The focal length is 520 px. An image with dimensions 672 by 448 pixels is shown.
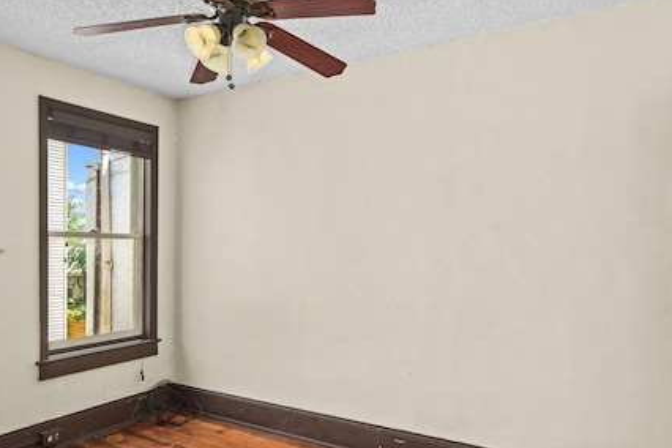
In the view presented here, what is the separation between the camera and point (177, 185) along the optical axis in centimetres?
423

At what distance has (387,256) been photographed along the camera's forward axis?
10.8 feet

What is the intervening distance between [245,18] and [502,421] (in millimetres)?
2452

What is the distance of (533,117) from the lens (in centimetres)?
290

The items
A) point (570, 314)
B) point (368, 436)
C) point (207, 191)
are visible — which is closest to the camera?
point (570, 314)

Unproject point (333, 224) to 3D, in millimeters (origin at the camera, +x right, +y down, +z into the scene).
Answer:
(-23, 10, 3508)

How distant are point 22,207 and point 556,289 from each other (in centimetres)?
315

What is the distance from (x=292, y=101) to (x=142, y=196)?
1440 millimetres

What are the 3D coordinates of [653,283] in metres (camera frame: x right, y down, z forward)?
(1.50, 0.29, 2.58)

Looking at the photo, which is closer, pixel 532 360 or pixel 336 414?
pixel 532 360

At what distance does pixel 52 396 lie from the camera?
3245 millimetres

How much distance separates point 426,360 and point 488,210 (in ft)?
3.13

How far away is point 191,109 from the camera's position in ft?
13.8

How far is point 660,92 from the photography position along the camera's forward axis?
2.62 m

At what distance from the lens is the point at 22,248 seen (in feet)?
10.2

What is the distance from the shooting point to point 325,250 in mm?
3535

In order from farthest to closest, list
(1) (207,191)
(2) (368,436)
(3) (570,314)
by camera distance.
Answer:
(1) (207,191), (2) (368,436), (3) (570,314)

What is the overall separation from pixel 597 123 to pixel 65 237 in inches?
131

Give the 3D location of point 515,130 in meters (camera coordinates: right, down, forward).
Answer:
(0.96, -0.50, 2.94)

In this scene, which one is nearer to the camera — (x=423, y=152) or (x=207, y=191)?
(x=423, y=152)

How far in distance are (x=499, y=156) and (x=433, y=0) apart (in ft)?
2.93

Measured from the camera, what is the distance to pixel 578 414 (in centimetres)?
272
